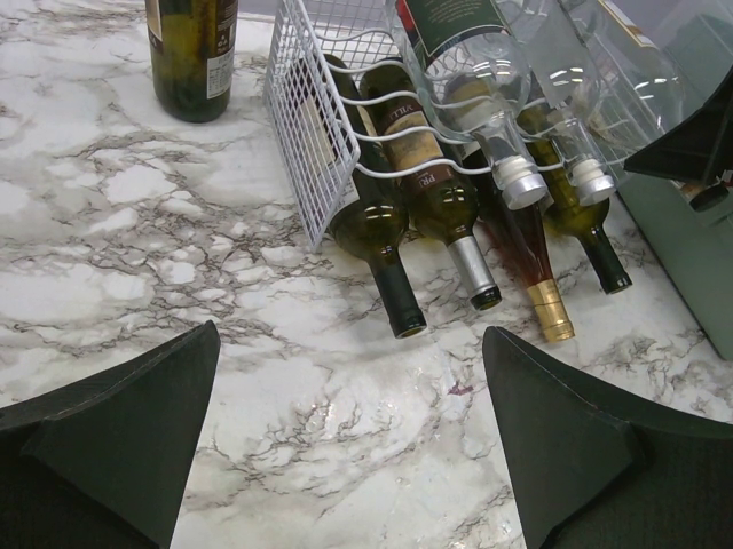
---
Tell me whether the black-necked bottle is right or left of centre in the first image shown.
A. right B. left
B.
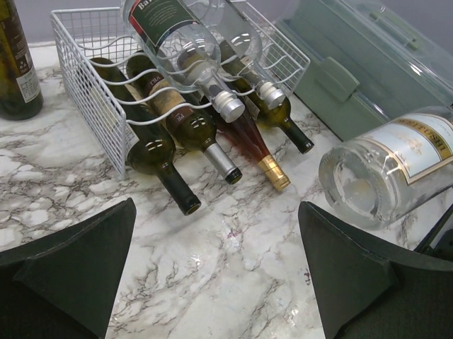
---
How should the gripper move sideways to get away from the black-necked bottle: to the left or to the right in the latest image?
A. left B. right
B.
